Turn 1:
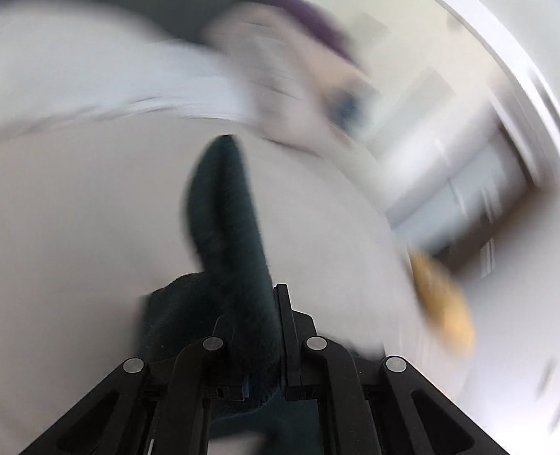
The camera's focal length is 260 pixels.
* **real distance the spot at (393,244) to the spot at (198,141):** 108.5cm
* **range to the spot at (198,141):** 57.4cm
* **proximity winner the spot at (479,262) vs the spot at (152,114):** the spot at (152,114)
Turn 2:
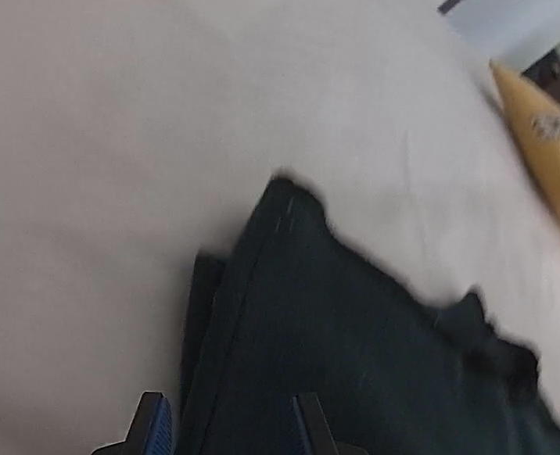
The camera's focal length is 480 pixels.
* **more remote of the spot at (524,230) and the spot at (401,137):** the spot at (524,230)
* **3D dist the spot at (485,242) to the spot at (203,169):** 32.0cm
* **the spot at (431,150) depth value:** 47.3cm
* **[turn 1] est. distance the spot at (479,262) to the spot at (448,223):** 123.3cm
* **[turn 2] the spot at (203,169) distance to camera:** 23.7cm
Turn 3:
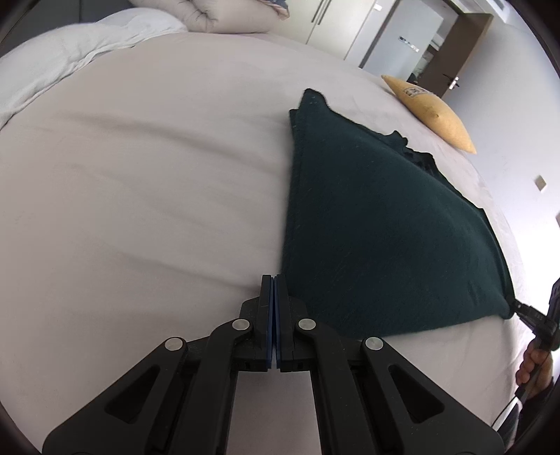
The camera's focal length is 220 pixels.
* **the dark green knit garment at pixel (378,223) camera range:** 15.5cm
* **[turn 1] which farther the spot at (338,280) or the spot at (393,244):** the spot at (393,244)
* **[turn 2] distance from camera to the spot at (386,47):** 57.4cm
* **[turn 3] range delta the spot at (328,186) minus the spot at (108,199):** 4.5cm
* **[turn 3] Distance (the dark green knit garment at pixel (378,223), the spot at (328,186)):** 4.9cm
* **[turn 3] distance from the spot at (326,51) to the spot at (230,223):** 242.1cm
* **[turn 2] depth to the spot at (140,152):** 21.5cm
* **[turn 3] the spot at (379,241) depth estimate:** 14.9cm
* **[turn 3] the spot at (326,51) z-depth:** 164.1cm
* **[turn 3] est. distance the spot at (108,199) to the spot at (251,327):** 12.8cm
